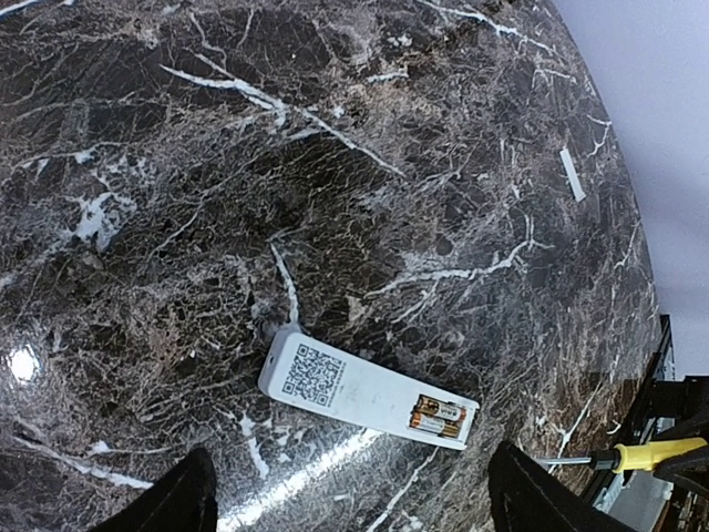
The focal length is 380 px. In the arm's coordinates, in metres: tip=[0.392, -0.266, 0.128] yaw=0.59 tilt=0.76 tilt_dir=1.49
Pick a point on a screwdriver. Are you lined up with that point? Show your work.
Screwdriver: pixel (622, 459)
Going straight down, the gripper lands at: (246, 400)
Offset right in the picture ~ 0.187 m
Offset up in the picture ~ -0.054 m
Picture right, in the arm's axes = (cos(yaw), sin(yaw)) = (cos(0.59), sin(0.59)) = (0.831, 0.556)
Picture up, in the arm's axes = (-sin(yaw), cos(yaw)) = (-0.556, 0.831)
Move = offset right * picture right + offset up * picture up = 0.187 * (0.831, 0.556) + (-0.054) * (-0.556, 0.831) = (0.185, 0.059) m
Target = tip + move = (0.392, -0.266) + (0.185, 0.059) = (0.577, -0.207) m
Length of the move = sqrt(0.185**2 + 0.059**2) = 0.194 m
Lined up (within 0.02 m)? 0.194 >= 0.02, so no
